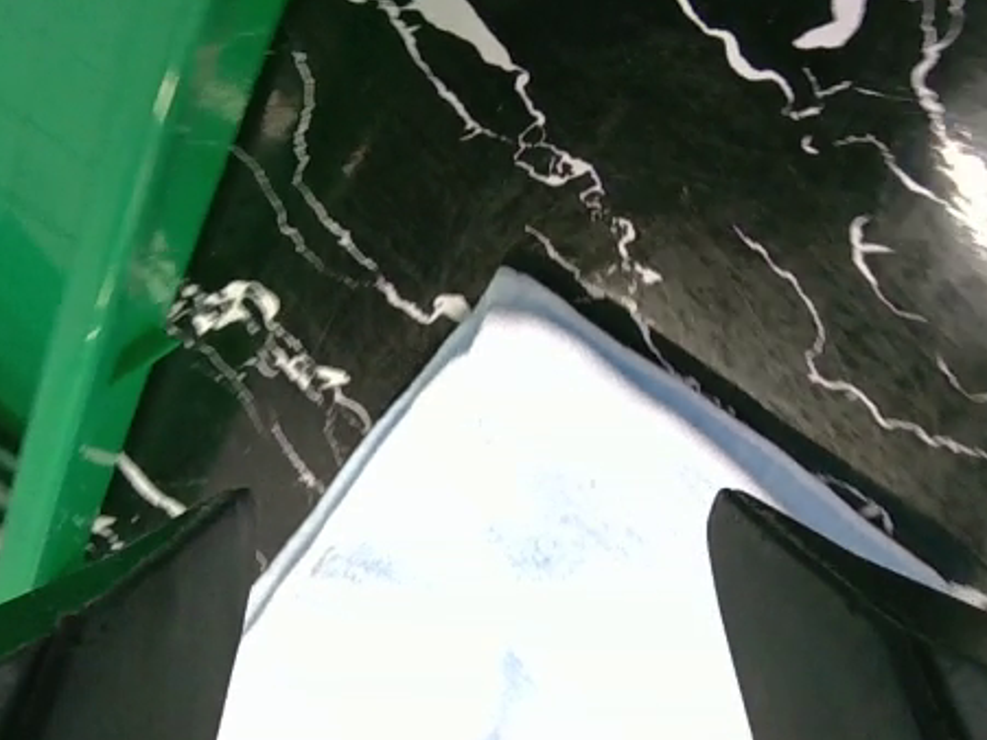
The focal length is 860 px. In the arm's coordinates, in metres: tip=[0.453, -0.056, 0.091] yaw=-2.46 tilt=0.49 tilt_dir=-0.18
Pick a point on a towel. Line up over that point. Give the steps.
Towel: pixel (484, 692)
Where the gripper would land: (585, 336)
Gap right in the picture ≈ -0.032 m
Gap up in the picture ≈ -0.146 m
Picture right, in the arm's axes = (cos(yaw), sin(yaw)) = (cos(-2.46), sin(-2.46)) = (-0.777, -0.630)
Picture up, in the arm's axes = (-sin(yaw), cos(yaw)) = (0.630, -0.777)
Move = gap right * picture right + gap up * picture up = -0.032 * (-0.777, -0.630) + (-0.146) * (0.630, -0.777) = (-0.067, 0.134) m
New position = tip + move = (0.453, -0.056) + (-0.067, 0.134) = (0.386, 0.078) m
Length of the move = sqrt((-0.067)^2 + 0.134^2) = 0.150 m
Lined up before the move (within 0.02 m)? 0.150 >= 0.02, so no
